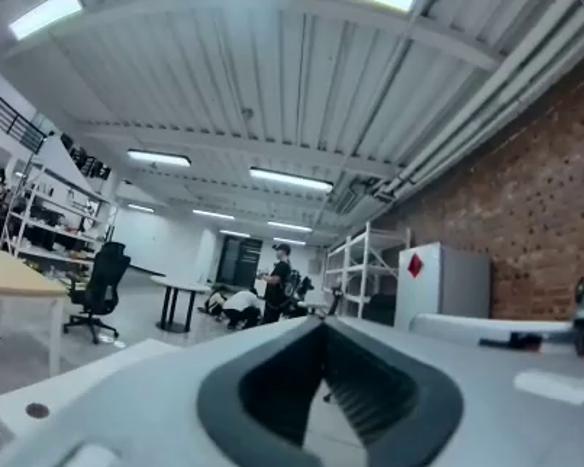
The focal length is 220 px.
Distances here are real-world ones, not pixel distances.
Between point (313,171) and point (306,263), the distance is nine feet.
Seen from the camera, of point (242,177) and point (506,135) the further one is point (242,177).
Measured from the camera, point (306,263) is seventeen feet away.
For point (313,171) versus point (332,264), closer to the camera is point (313,171).
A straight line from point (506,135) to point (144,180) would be eighteen feet long.
